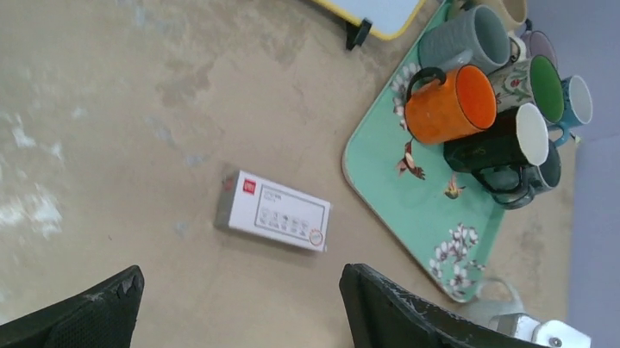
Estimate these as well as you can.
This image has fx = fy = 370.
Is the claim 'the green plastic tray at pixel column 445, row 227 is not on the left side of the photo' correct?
yes

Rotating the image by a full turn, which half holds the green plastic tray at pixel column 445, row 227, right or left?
right

